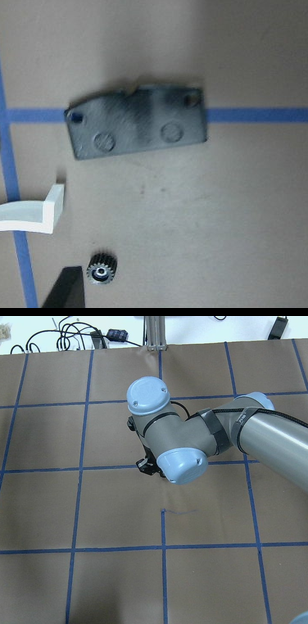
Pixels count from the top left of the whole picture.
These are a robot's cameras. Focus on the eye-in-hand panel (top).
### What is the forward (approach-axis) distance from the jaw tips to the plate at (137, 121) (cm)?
8.8 cm

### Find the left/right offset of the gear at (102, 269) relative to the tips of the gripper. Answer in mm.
64 mm to the left

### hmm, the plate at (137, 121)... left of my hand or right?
Left

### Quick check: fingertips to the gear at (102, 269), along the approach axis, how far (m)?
0.124 m

